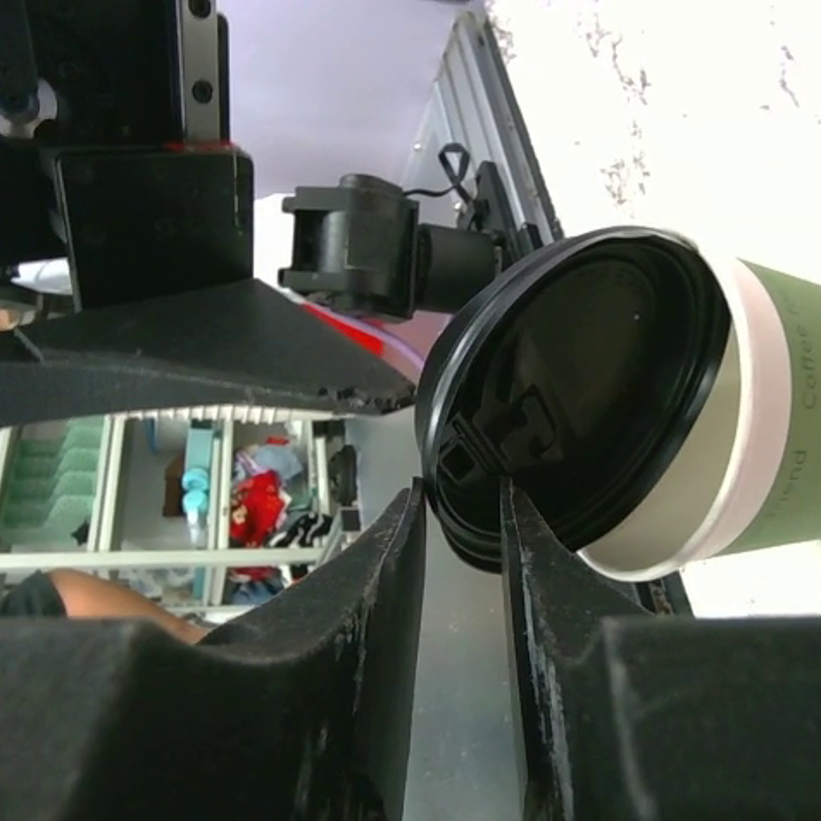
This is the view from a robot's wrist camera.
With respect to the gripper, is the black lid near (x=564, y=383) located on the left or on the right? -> right
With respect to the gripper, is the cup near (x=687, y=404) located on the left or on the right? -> right
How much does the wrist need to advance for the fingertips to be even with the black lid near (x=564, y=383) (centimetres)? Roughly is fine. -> approx. 3 centimetres
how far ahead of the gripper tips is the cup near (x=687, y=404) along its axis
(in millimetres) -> approx. 27 millimetres
